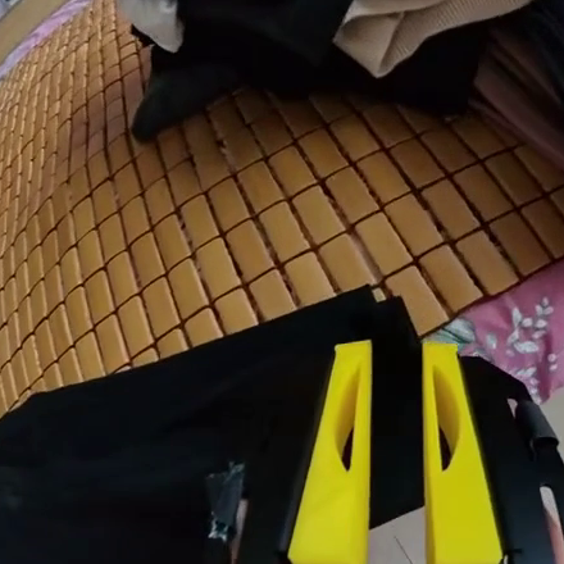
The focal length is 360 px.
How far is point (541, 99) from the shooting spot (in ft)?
0.689

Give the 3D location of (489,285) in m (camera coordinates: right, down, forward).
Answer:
(0.134, -0.001, 0.208)

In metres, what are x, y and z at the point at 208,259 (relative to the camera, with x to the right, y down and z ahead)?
(-0.057, -0.018, 0.280)

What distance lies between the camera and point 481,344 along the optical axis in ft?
0.668

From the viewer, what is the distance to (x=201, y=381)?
23.2 cm

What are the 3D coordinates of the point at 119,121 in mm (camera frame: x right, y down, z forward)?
(-190, -181, 384)

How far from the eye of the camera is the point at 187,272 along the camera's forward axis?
282 millimetres

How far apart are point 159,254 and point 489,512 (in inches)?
11.51

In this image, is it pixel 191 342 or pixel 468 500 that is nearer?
pixel 468 500

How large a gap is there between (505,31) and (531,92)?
5.4 cm

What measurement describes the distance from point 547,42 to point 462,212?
5.58 inches

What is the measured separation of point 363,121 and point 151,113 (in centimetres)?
20.3

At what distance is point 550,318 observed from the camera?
0.193m

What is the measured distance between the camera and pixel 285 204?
27.4 cm

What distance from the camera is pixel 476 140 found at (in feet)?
0.796

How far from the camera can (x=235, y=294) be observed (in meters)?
0.261

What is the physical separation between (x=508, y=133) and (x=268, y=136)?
0.195 m

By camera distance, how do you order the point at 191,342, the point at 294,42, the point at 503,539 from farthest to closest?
1. the point at 191,342
2. the point at 294,42
3. the point at 503,539

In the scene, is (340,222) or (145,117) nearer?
(340,222)

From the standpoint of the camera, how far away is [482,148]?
23.9cm

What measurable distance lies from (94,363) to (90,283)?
7.4cm

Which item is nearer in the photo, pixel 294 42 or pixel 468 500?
pixel 468 500

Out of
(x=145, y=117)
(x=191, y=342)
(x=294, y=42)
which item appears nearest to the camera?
(x=294, y=42)
